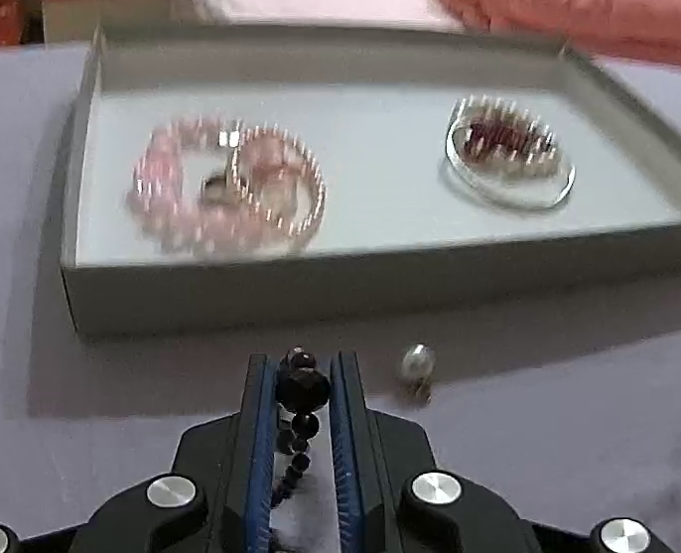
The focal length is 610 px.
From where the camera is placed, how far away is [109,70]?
0.316m

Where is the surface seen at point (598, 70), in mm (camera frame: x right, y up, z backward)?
(177, 135, -374)

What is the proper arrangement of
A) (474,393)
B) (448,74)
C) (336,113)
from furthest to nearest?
(448,74) → (336,113) → (474,393)

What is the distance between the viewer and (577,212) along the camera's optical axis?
0.297 metres

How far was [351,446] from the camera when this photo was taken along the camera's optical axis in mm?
95

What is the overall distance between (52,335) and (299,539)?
10.8 cm

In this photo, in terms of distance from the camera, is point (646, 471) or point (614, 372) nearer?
point (646, 471)

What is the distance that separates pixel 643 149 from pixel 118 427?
32.8 cm

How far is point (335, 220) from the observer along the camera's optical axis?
0.263 metres

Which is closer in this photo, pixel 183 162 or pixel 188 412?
pixel 188 412

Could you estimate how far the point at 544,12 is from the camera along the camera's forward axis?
114.2cm

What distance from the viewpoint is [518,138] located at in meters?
0.326

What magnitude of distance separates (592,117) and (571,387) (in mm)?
236

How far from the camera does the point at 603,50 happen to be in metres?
1.233

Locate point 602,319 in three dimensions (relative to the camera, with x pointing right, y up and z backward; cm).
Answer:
(11.0, -2.0, -24.2)

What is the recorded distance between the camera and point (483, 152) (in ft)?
1.025

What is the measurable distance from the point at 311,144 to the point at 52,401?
18.3 cm

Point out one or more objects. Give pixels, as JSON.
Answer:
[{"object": "dark bead bracelet", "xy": [302, 404]}, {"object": "clear bangle", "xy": [510, 171]}]
